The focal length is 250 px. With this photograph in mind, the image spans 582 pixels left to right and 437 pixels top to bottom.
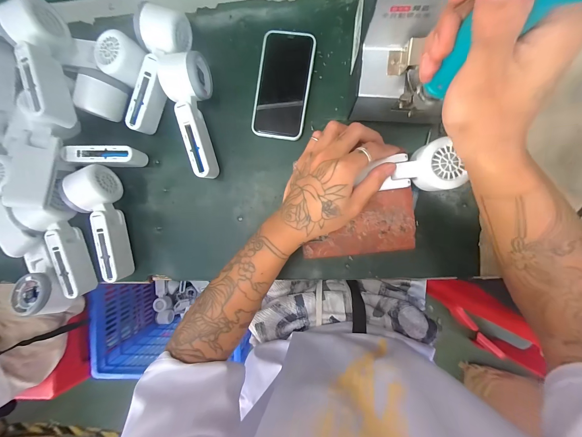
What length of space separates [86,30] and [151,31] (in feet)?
0.429

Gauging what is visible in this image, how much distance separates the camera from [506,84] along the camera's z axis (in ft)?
0.504

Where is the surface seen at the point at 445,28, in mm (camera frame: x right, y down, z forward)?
(103, -126, 164)

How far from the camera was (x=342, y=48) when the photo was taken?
34.7 cm

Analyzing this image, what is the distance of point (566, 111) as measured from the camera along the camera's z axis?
1.029ft

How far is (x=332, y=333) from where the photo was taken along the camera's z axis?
407 millimetres

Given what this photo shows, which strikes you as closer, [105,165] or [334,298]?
[105,165]

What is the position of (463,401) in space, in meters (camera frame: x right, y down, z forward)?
(0.168, 0.178, 0.239)

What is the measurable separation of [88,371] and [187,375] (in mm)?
796

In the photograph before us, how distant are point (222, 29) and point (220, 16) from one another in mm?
17

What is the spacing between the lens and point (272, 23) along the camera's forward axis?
0.350 meters

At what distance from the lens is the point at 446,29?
164 mm

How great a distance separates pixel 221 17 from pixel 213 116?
14.0 cm

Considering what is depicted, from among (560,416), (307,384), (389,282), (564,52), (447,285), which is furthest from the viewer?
(447,285)

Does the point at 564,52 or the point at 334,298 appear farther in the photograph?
the point at 334,298

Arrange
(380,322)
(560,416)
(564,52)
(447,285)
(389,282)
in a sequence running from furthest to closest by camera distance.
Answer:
(447,285) → (389,282) → (380,322) → (560,416) → (564,52)

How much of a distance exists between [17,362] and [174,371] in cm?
63.1

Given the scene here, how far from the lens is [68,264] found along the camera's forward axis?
0.350 meters

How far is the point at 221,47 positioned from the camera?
0.363 metres

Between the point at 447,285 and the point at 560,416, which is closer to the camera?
the point at 560,416

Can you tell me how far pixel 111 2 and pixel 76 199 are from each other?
1.053 feet

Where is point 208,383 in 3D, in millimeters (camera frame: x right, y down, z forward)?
(-91, 181, 270)

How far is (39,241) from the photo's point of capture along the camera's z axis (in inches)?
14.42
